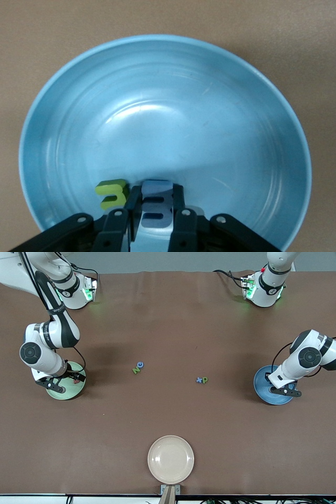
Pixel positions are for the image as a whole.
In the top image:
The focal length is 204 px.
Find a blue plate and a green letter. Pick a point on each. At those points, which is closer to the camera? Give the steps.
Blue plate: pixel (252, 115), depth ≈ 13.9 cm
Green letter: pixel (112, 193), depth ≈ 16.1 cm
Depths: 13.9 < 16.1
Closer: blue plate
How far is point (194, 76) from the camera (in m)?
0.137
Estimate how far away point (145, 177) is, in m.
0.164
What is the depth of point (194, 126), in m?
0.150
